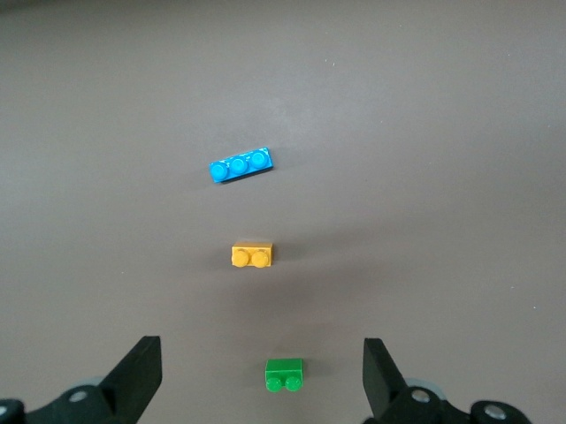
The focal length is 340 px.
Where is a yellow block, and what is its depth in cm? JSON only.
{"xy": [256, 255], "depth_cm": 54.2}
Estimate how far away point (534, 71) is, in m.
0.534
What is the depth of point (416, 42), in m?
0.533
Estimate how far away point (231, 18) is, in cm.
53.3
